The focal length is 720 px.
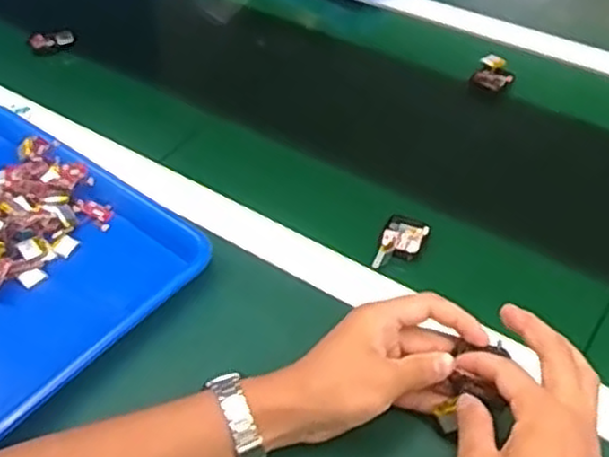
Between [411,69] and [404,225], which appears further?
[411,69]

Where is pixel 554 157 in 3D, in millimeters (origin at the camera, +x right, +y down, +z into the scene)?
(461, -131, 1365)

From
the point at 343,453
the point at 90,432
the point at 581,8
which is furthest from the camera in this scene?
the point at 581,8

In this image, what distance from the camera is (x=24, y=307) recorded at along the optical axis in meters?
0.55

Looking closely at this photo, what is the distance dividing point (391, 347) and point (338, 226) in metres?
0.40

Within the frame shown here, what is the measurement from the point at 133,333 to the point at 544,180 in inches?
41.37

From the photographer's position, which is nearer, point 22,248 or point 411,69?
point 22,248

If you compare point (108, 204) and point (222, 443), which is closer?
point (222, 443)

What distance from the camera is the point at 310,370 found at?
0.45m

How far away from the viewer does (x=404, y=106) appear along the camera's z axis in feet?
4.79

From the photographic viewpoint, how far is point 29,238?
1.913ft

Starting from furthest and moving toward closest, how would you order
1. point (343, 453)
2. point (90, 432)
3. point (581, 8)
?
point (581, 8) > point (343, 453) > point (90, 432)

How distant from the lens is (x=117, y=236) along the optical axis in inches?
23.94

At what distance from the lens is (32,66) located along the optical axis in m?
0.82

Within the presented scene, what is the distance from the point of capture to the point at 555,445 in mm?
387

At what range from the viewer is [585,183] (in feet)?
4.41

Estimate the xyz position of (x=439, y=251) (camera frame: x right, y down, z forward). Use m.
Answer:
(0.118, 0.020, 0.641)

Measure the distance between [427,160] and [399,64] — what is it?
20.4cm

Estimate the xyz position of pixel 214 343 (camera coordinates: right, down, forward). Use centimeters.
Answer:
(-7.2, 9.2, 57.4)

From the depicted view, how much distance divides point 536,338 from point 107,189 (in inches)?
15.13

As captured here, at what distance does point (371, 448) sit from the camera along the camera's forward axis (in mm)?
480

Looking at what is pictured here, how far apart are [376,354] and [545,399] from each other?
0.325 feet

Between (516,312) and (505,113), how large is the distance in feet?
3.23
